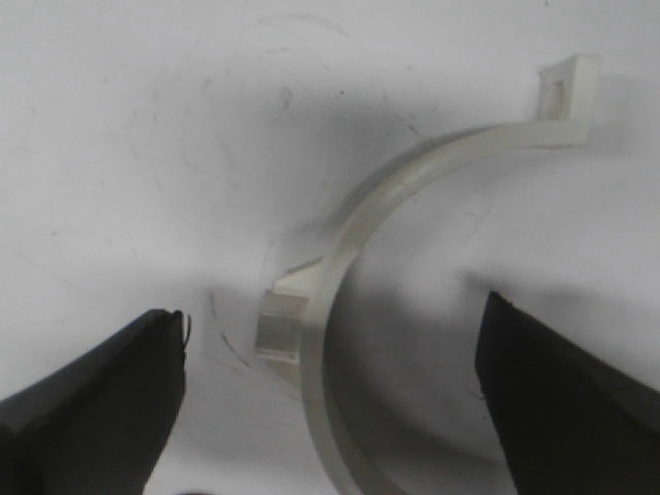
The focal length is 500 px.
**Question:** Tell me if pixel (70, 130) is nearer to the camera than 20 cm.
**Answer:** Yes

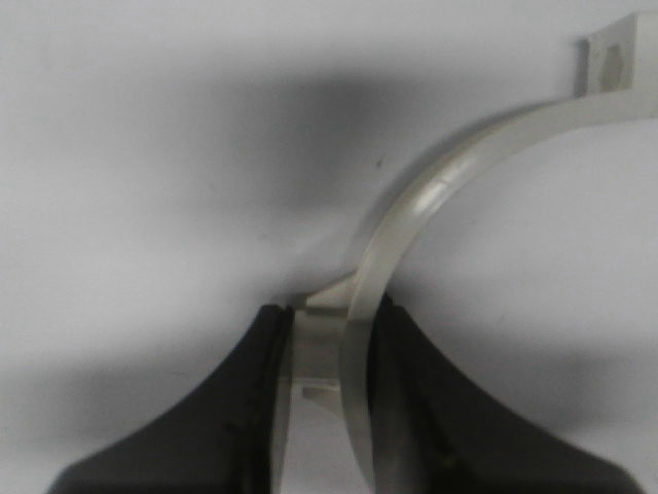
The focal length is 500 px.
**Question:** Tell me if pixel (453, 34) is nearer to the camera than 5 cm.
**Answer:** No

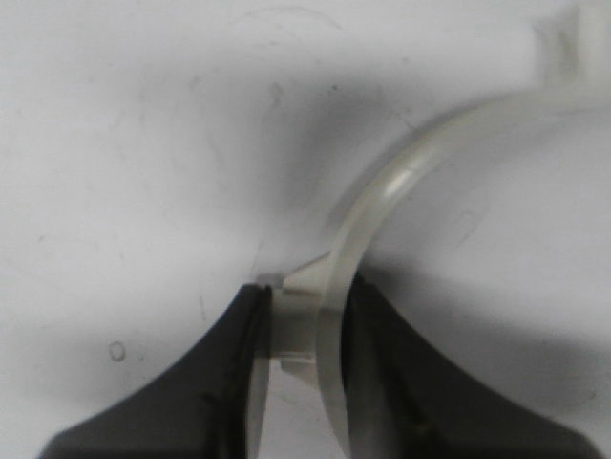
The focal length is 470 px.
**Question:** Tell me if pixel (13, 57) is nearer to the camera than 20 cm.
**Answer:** Yes

